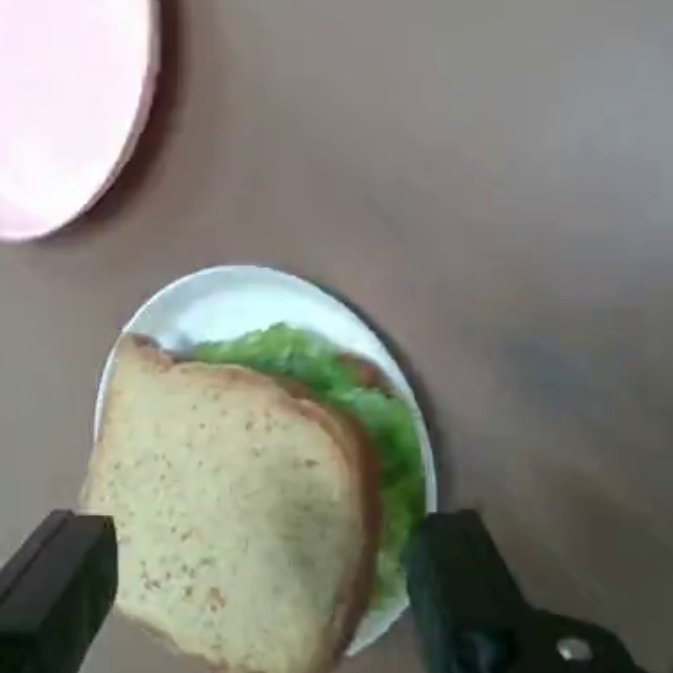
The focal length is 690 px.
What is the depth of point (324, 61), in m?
0.303
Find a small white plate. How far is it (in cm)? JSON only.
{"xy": [216, 303], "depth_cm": 32.7}
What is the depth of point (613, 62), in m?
0.245
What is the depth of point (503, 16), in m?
0.263
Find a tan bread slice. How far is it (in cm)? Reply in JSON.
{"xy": [239, 489], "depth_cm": 25.4}
